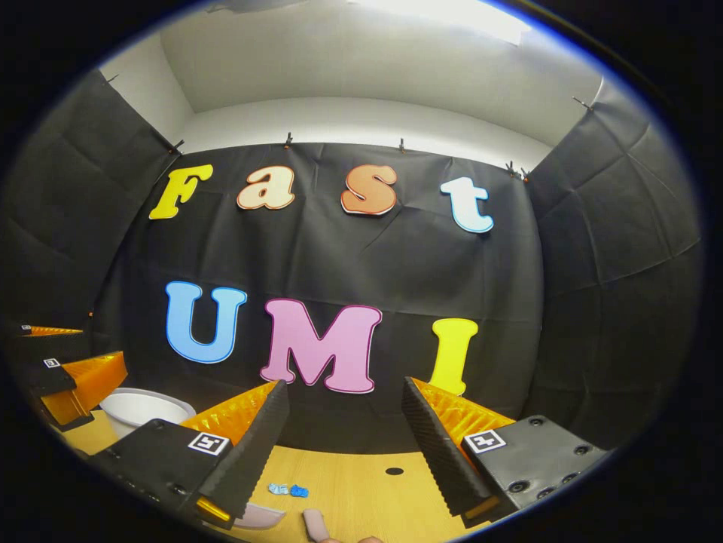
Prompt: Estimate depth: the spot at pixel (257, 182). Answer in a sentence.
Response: Looking through the camera, the spot at pixel (257, 182) is about 0.901 m away.

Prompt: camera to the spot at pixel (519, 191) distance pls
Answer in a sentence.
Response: Along the camera's viewing axis, the spot at pixel (519, 191) is 1.047 m out.

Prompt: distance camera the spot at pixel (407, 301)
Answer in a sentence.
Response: The spot at pixel (407, 301) lies at roughly 0.720 m from the camera.

